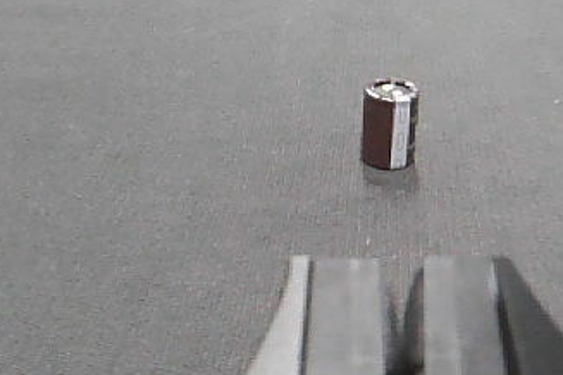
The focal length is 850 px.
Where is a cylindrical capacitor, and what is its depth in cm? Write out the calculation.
Location: (393, 126)
Opposite edges: (387, 169), (390, 80)
Size in the image = √((390 − 387)² + (169 − 80)²) = 89 px
Actual size ≈ 4.8 cm
Depth = focal length × actual size / size in the image = 850 × 4.8 / 89 = 45.8 cm
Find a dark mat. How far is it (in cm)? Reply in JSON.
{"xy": [111, 136], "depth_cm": 46.9}
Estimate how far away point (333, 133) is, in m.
0.493
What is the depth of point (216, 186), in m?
0.430
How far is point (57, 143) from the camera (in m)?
0.456
